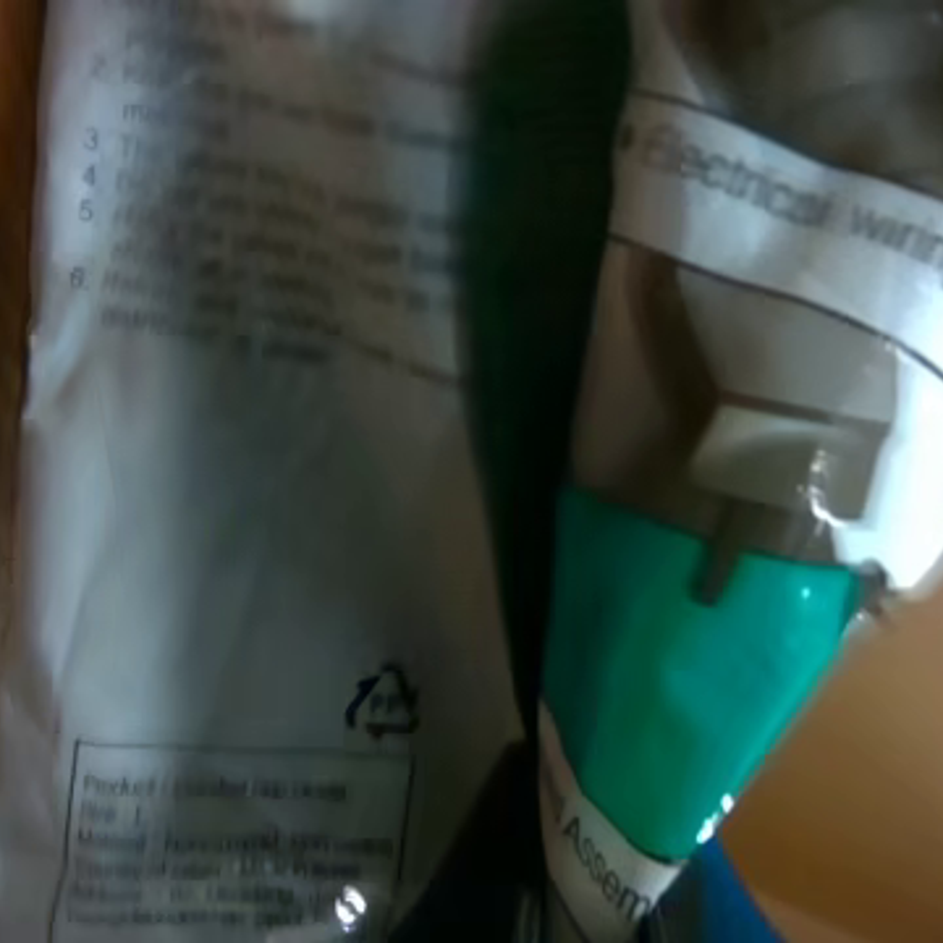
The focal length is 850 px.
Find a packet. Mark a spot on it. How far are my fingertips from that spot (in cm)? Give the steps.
Where the fingertips would meet: pixel (587, 781), depth ≈ 9.5 cm
Packet: pixel (258, 729), depth ≈ 10.5 cm
Forward = object depth - fingertip depth = 10.5 - 9.5 = 1.0 cm
Right of the fingertips ≈ -4.1 cm
Down from the fingertips ≈ -0.3 cm
Straight-line distance = √(forward² + right² + down²) = √(1.0² + (-4.1)² + (-0.3)²) = 4.2 cm
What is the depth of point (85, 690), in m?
0.101
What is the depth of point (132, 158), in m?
0.093
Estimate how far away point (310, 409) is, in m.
0.104
